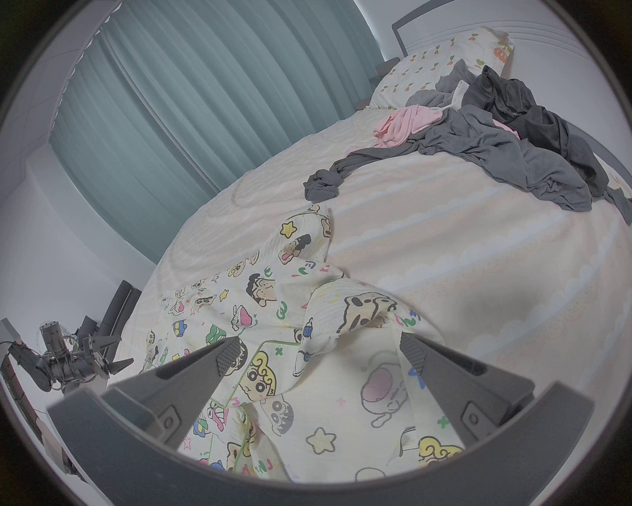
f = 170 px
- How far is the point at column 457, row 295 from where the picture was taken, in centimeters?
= 11.5
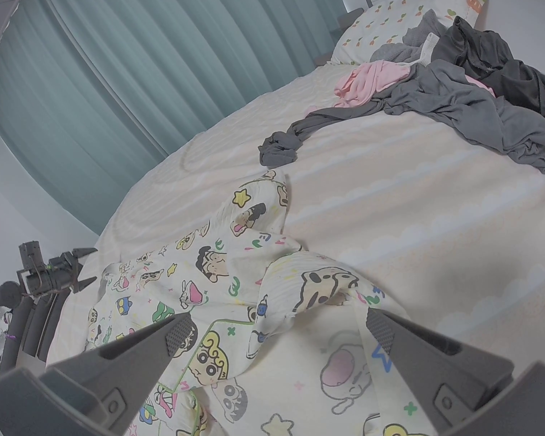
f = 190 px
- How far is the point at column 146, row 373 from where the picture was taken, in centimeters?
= 5.2
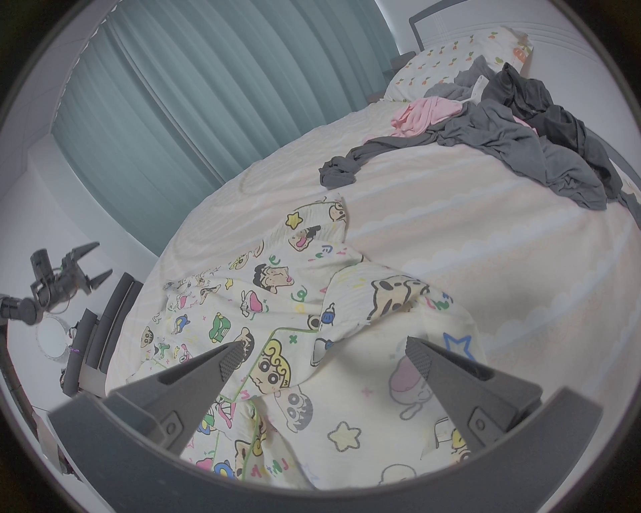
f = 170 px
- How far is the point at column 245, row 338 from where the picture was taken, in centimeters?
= 18.5
